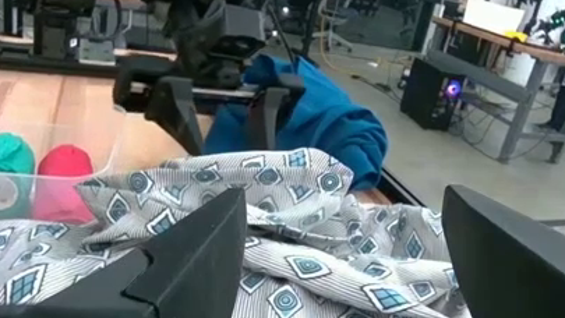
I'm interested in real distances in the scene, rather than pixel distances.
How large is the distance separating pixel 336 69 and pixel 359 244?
3.76 m

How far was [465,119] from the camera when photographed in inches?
134.35

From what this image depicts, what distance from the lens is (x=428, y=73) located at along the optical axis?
319.9 centimetres

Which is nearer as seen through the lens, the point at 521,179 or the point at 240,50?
the point at 240,50

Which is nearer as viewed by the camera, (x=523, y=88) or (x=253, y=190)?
(x=253, y=190)

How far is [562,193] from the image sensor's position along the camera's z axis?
2.64 m

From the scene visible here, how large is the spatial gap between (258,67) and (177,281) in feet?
1.39

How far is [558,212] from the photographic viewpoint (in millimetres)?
2394

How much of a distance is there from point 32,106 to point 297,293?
0.45m

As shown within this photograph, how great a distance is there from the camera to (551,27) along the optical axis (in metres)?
2.75

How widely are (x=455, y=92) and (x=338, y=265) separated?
3.14 metres

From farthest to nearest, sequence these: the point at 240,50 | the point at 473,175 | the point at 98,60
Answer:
the point at 473,175 → the point at 98,60 → the point at 240,50

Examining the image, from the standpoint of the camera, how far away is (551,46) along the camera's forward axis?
8.803 ft

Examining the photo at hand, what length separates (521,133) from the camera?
9.394ft

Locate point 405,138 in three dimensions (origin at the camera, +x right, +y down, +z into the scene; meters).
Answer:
(0.831, -0.137, 3.002)

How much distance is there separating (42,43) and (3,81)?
0.09 meters

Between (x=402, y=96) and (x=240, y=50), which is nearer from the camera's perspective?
(x=240, y=50)

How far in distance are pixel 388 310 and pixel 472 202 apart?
0.20 m

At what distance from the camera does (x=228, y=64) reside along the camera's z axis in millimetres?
435

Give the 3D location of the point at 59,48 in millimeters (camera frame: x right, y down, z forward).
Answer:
(-329, -165, 683)

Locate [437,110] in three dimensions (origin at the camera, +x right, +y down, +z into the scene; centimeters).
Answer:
(111.8, -34.6, 317.8)

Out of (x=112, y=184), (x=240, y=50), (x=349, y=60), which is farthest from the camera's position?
(x=349, y=60)

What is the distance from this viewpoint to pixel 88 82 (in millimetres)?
679
